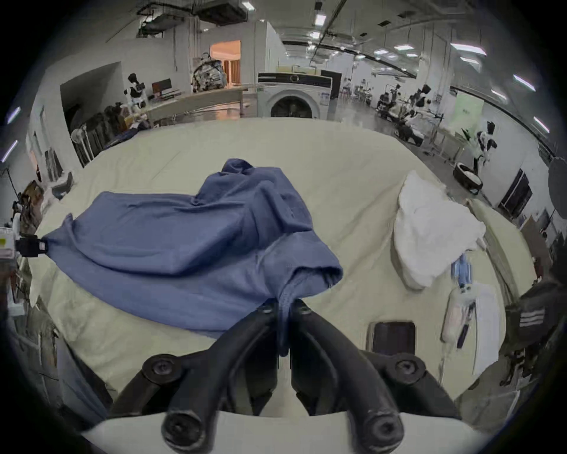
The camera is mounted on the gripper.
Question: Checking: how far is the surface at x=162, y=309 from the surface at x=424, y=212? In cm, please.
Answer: Roughly 53.9 cm in a straight line.

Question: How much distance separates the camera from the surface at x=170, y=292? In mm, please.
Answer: It's about 172 mm away.

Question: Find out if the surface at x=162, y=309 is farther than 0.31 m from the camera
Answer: no

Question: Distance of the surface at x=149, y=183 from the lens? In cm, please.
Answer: It's roughly 37.3 cm from the lens.

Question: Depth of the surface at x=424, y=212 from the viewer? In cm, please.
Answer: It's 31.4 cm away.

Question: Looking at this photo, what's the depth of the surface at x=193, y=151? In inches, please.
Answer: 19.1 in, roughly.

